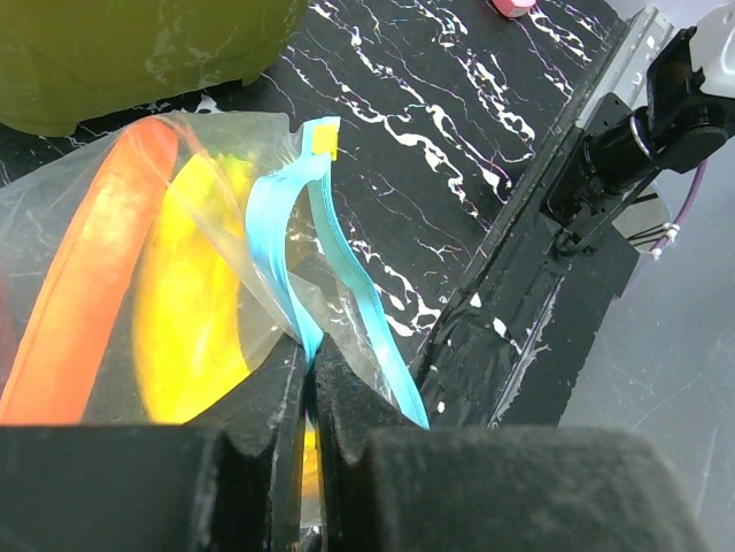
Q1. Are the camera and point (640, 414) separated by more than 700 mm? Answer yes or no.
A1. No

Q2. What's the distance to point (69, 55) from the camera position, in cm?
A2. 24.2 cm

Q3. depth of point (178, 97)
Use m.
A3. 0.356 m

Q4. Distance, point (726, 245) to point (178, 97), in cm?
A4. 60.2 cm

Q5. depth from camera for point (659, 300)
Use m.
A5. 0.521 m

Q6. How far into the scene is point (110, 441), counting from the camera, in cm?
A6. 3.2 cm

